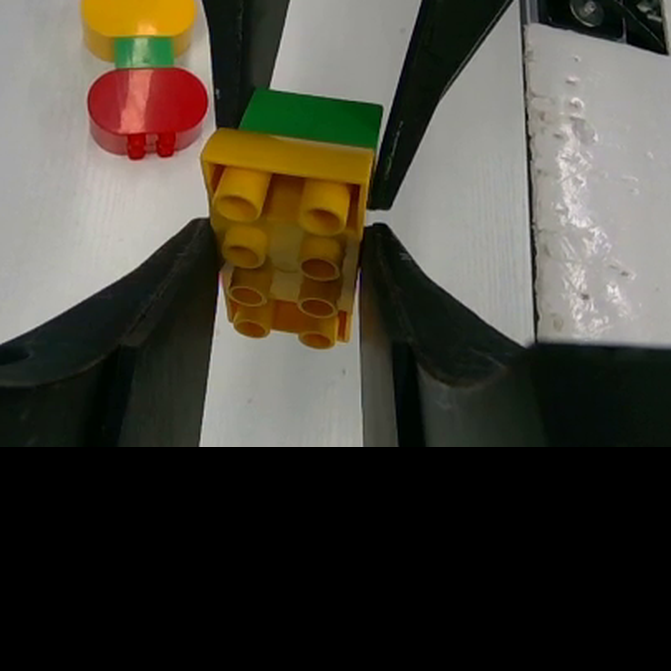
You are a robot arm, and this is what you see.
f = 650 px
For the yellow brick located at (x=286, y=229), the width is 0.029 m.
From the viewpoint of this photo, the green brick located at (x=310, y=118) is 0.146 m away.
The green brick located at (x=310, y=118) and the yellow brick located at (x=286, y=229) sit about 0.032 m from each other.
